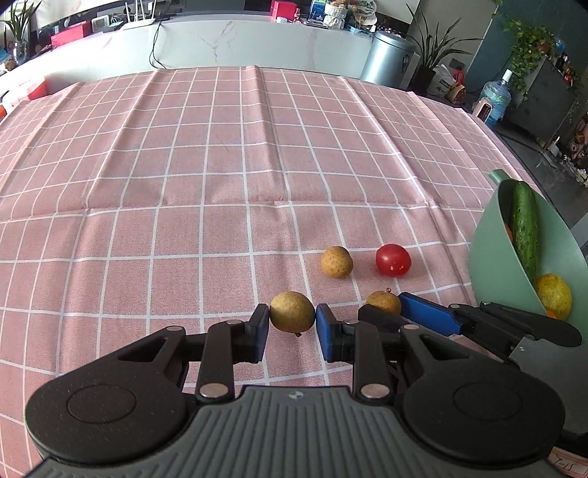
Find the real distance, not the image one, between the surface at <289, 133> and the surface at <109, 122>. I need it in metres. Straight line: 0.240 m.
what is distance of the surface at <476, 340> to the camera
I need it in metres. It's about 0.139 m away.
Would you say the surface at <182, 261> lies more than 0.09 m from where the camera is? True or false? true
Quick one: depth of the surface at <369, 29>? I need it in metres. 1.322 m from the camera.
